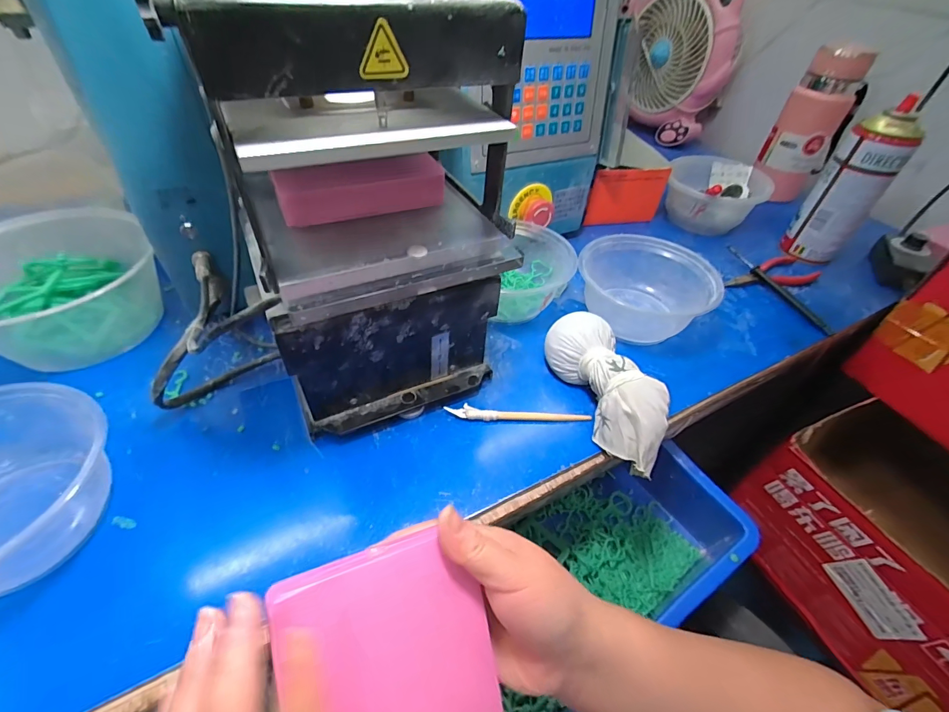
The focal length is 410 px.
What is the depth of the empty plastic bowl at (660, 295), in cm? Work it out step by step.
Opposite edges: (583, 289), (724, 289)
Physical size ≈ 14.7 cm
Apparent size = 724 - 583 = 141 px
Distance = focal length * physical size / apparent size = 410 * 14.7 / 141 = 42.7 cm
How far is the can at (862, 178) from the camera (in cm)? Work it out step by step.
Opposite edges: (919, 93), (796, 258)
Physical size ≈ 24.3 cm
Apparent size = sqrt((919 - 796)^2 + (258 - 93)^2) = 206 px
Distance = focal length * physical size / apparent size = 410 * 24.3 / 206 = 48.4 cm
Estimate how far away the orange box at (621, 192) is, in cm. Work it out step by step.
Opposite edges: (583, 224), (670, 168)
Physical size ≈ 14.0 cm
Apparent size = sqrt((670 - 583)^2 + (224 - 168)^2) = 103 px
Distance = focal length * physical size / apparent size = 410 * 14.0 / 103 = 55.7 cm
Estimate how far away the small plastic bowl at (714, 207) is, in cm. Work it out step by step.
Opposite edges: (665, 194), (771, 194)
Physical size ≈ 15.1 cm
Apparent size = 771 - 665 = 106 px
Distance = focal length * physical size / apparent size = 410 * 15.1 / 106 = 58.4 cm
